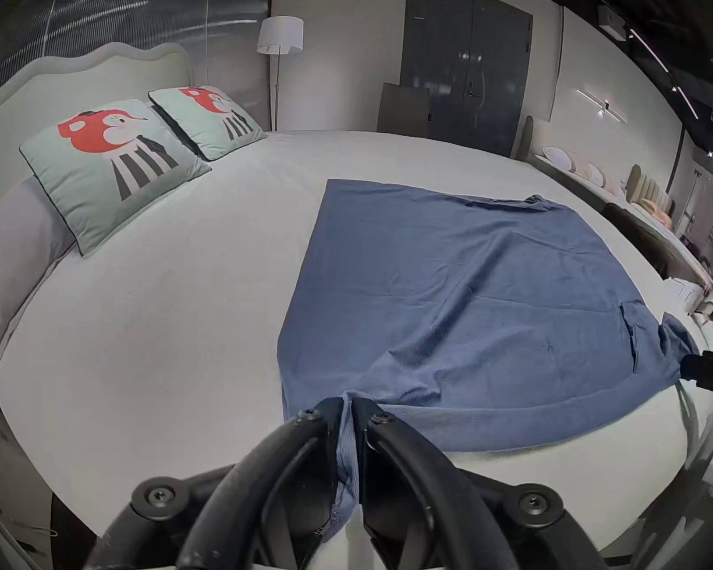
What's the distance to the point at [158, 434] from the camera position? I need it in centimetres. It's roughly 12.1 centimetres from the lens.
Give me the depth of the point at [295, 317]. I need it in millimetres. Its depth is about 214 millimetres.
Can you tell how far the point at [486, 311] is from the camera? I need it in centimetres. 22.6 centimetres.
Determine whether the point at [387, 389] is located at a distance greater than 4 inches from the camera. yes
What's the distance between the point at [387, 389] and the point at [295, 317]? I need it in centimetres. I'd say 10.2 centimetres.
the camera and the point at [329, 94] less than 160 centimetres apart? no
